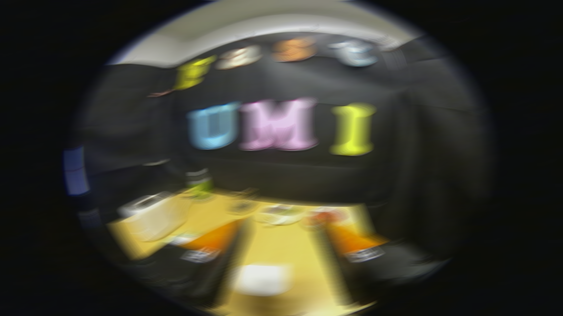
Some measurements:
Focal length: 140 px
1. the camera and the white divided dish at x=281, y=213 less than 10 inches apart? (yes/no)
No.
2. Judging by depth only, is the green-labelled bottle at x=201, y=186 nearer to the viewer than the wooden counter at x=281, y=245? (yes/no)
No.
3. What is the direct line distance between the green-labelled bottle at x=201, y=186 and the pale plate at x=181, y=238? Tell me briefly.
Estimated: 16.1 inches.
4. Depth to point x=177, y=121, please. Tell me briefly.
The depth is 34.6 inches.
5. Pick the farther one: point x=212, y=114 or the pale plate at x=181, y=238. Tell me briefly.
It would be point x=212, y=114.
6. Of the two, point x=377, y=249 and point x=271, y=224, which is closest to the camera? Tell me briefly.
Point x=377, y=249 is closest.
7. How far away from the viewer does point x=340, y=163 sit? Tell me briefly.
Looks like 29.0 inches.
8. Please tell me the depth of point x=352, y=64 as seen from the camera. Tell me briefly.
Depth: 22.7 inches.
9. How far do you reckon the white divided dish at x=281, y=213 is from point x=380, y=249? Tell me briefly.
~23.5 inches
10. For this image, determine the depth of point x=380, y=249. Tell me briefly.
Maybe 2.5 inches.
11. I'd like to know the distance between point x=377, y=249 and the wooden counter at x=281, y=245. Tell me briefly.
Just about 17.8 inches.
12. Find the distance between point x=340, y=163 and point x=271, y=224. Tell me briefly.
Best guess: 19.6 inches.
